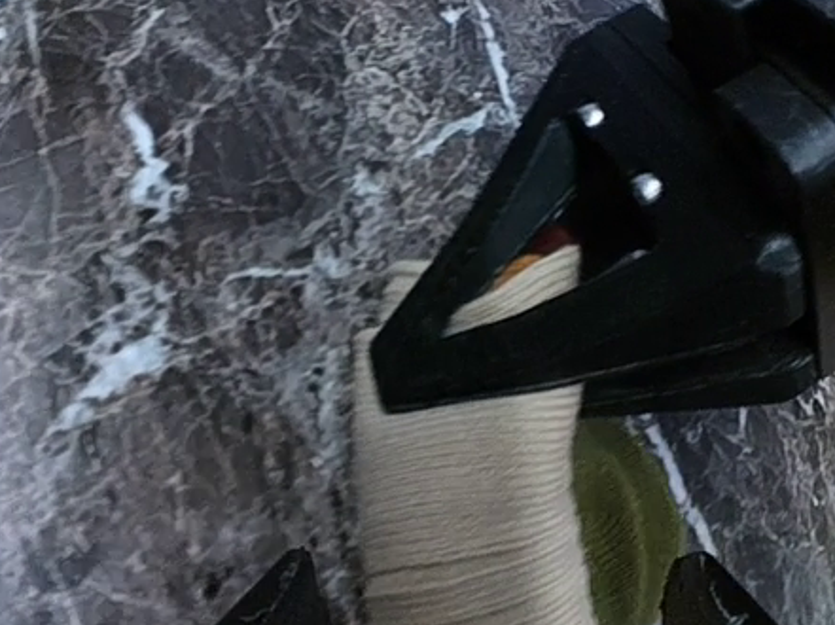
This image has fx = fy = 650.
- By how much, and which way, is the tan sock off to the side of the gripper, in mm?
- 5 mm to the left.
